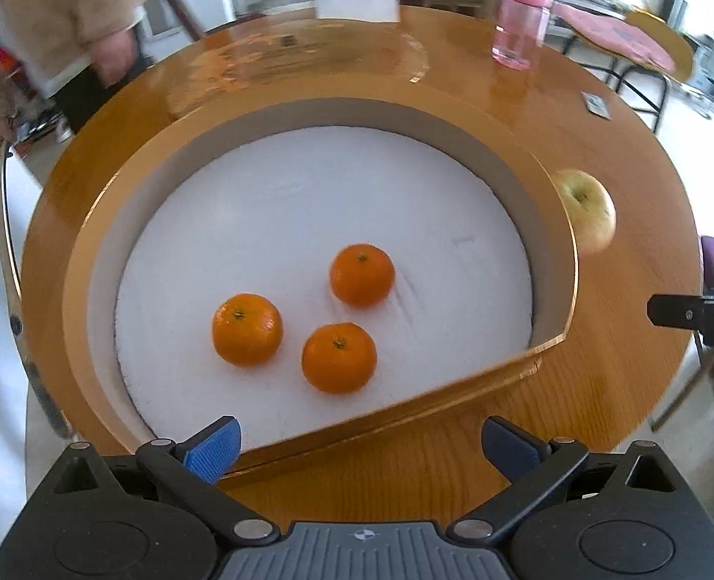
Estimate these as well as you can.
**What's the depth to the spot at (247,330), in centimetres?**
21.9

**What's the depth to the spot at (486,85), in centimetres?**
46.7

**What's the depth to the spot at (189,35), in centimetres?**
137.1

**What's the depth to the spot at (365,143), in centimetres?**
35.3

